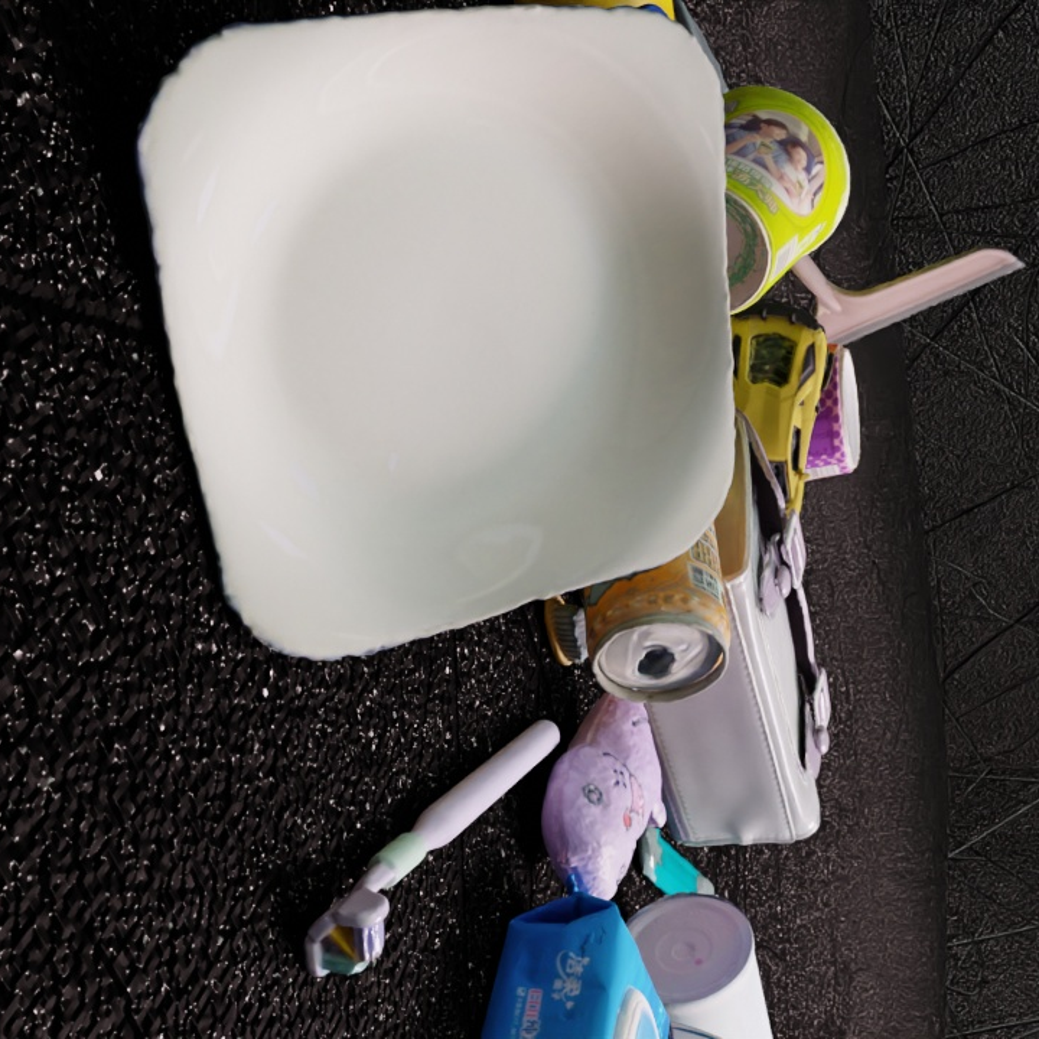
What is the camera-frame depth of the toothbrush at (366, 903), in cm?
44.6
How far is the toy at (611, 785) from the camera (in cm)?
56.1
